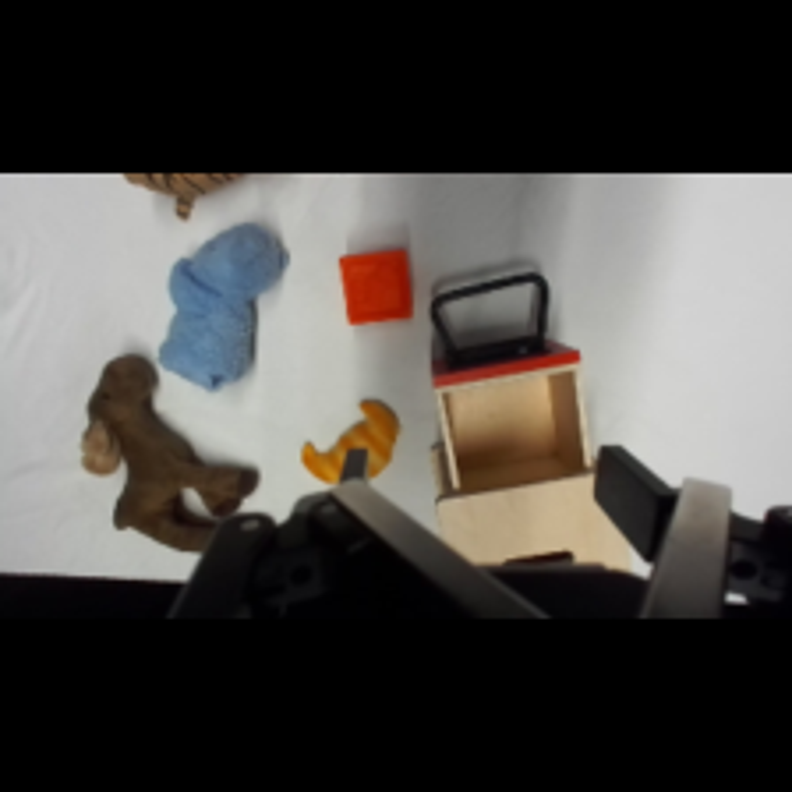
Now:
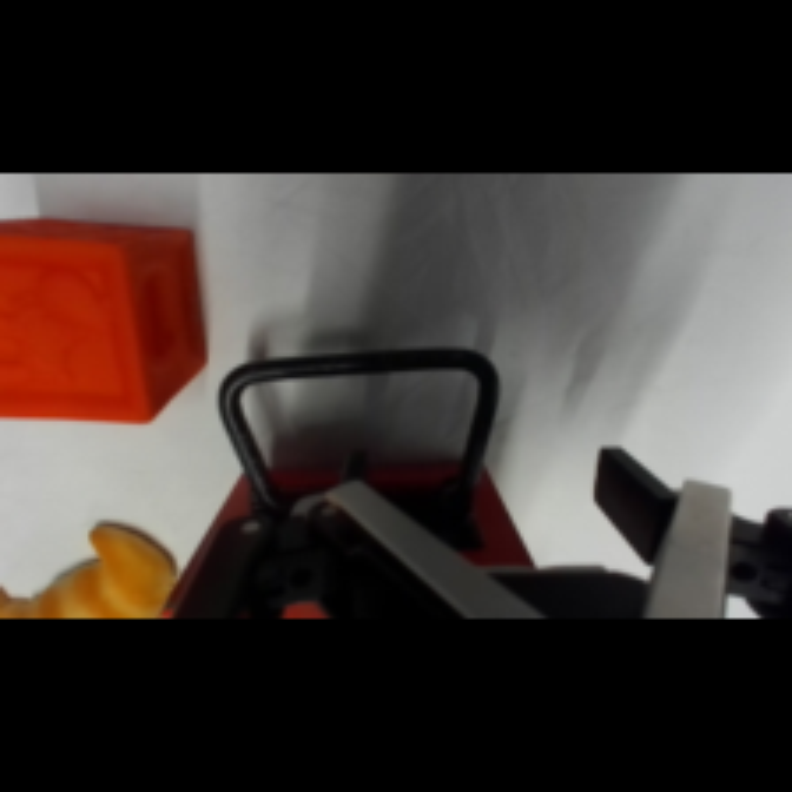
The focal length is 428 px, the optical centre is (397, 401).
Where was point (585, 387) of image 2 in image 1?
[590, 289]
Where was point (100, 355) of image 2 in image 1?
[395, 294]
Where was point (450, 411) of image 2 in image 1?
[525, 313]
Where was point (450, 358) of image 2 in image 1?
[522, 278]
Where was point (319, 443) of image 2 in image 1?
[464, 340]
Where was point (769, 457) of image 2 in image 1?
[703, 312]
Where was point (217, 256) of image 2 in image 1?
[416, 259]
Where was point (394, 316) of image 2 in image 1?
[493, 271]
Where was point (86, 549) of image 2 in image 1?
[355, 416]
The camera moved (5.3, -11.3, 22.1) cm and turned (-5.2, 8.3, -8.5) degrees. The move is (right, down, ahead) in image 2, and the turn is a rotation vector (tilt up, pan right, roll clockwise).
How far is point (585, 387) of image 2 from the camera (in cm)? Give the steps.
Same point in image 1: (590, 289)
Lens distortion: small
With the camera's turn undone = (590, 289) rotated by (5.2, -8.3, 8.5) degrees = (540, 279)
Parallax in y = 279 − 387 = -108 px
Pixels from centre = 279 − 401 = -122 px
Depth = (focal length × move down − pixels from centre × move ahead) / parallax = (428 × (-11.3) − (-122) × 22.1) / (-108) = (-4836.4 − (-2696.2)) / (-108) = -2140.2 / (-108) = 19.8 cm
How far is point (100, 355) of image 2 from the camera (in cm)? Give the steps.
Same point in image 1: (395, 294)
Lens distortion: small
With the camera's turn undone = (395, 294) rotated by (5.2, -8.3, 8.5) degrees = (351, 247)
Parallax in x = 351 − 100 = 251 px
Pixels from centre = 351 − 397 = -46 px
Depth = (focal length × move right − pixels from centre × move ahead) / parallax = (428 × 5.3 − (-46) × 22.1) / 251 = (2268.4 − (-1016.6)) / 251 = 3285 / 251 = 13.1 cm
